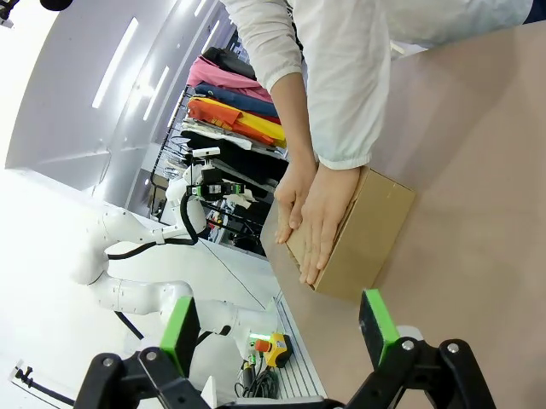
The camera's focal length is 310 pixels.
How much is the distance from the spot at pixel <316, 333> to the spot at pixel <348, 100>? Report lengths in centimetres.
about 39.1 centimetres
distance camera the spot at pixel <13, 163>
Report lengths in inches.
about 67.7 inches
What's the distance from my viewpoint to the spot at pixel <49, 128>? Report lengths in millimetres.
about 2114 millimetres
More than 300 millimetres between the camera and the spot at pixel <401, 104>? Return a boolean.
true
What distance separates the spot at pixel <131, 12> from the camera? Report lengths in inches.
about 99.6 inches
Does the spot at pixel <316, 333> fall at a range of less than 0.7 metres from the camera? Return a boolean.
true
